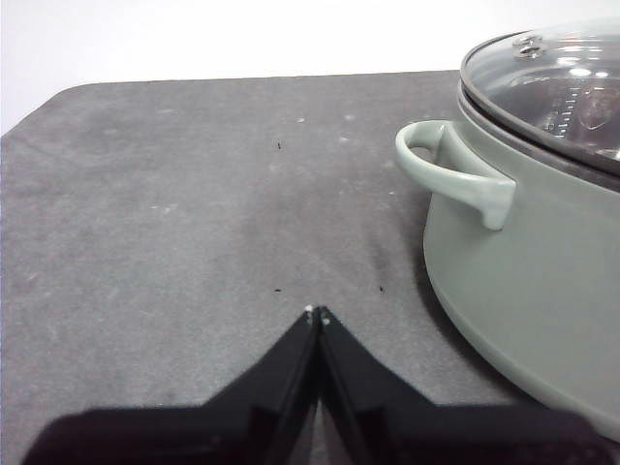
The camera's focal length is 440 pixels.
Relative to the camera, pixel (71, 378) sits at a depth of 9.9 in.
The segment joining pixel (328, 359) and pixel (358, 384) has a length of 0.6 in.
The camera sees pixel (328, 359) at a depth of 3.9 in.
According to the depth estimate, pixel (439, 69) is 29.5 in from the camera.
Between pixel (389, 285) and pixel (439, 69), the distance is 22.2 in.
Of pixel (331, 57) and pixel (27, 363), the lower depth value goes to pixel (27, 363).
